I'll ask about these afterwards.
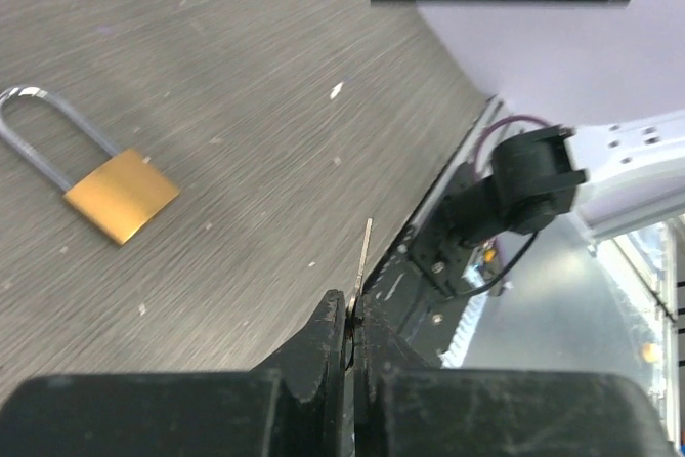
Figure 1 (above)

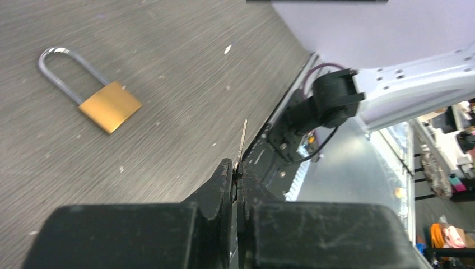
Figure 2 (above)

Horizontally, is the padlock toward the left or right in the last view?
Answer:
left
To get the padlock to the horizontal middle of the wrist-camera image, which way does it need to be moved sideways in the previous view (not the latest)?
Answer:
right
